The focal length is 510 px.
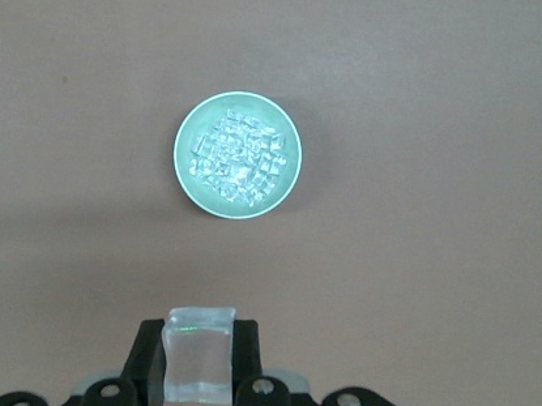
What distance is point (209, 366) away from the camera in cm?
15.3

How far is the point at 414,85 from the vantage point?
1.911ft

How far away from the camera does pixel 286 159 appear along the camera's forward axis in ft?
1.829

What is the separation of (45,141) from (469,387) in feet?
1.915

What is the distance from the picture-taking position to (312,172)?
591 millimetres

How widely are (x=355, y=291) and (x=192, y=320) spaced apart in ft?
1.565

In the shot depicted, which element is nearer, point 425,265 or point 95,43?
point 95,43

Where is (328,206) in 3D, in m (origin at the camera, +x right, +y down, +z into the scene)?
(0.066, 0.004, 0.598)

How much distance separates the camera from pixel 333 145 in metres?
0.588

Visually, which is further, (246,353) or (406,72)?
(406,72)

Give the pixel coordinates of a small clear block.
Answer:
(200, 351)

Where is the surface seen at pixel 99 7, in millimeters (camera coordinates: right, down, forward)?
(-195, -224, 548)

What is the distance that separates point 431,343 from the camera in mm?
630

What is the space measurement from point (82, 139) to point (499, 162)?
0.484m

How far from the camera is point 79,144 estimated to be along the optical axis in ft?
1.872

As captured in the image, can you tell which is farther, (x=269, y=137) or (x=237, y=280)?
(x=237, y=280)

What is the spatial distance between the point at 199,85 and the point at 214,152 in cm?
8.1

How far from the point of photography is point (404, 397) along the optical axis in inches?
25.16
